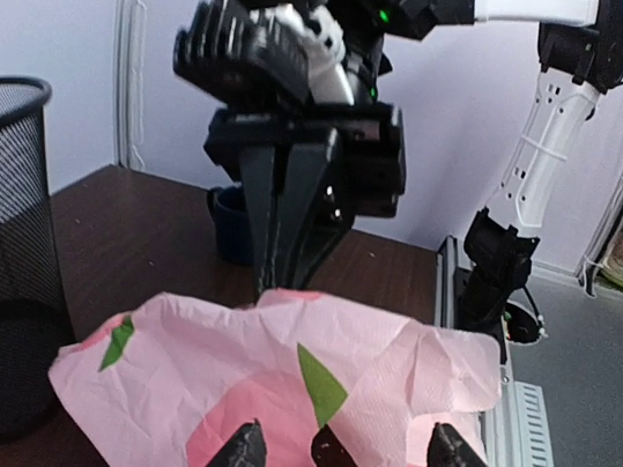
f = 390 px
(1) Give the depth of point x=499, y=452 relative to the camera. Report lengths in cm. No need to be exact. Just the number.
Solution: 31
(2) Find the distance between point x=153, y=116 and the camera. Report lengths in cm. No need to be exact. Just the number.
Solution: 78
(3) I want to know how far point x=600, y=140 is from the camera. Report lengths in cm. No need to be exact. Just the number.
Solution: 52
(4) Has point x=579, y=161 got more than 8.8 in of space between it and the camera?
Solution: yep
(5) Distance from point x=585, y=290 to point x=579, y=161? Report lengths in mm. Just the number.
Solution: 243
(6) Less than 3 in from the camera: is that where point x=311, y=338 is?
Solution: nope
